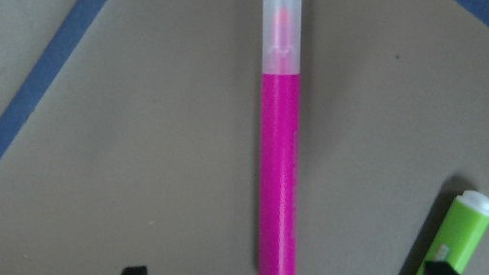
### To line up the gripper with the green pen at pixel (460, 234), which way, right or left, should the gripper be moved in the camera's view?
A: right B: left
A: right

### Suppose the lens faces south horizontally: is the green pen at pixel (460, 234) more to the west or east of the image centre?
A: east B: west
B: west

